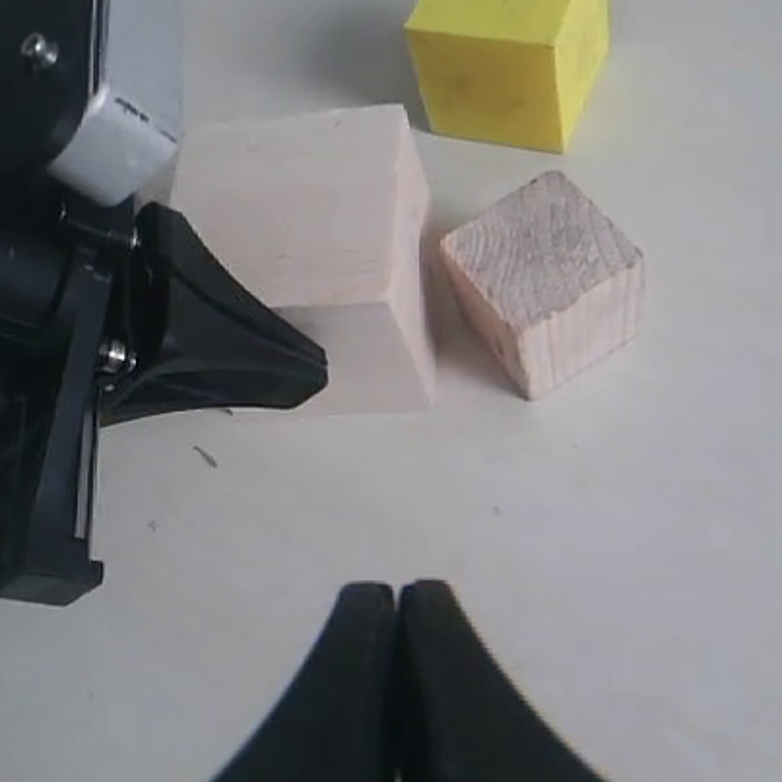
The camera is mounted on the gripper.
Input: Which object is farther from the gripper's fingertips in 3D space, the yellow cube @ (x=505, y=47) or the medium wooden cube @ (x=544, y=280)?
1) the medium wooden cube
2) the yellow cube
Output: 2
Input: Hey, the place where the medium wooden cube @ (x=544, y=280) is: how would the large pale cube @ (x=301, y=200) have to move to get there, in the camera's left/right, up/down and forward/back?
1) left by 79 millimeters, up by 26 millimeters, back by 1 millimeter
2) right by 79 millimeters, down by 26 millimeters, back by 1 millimeter
3) left by 79 millimeters, down by 26 millimeters, back by 1 millimeter
4) right by 79 millimeters, up by 26 millimeters, back by 1 millimeter
Output: 2
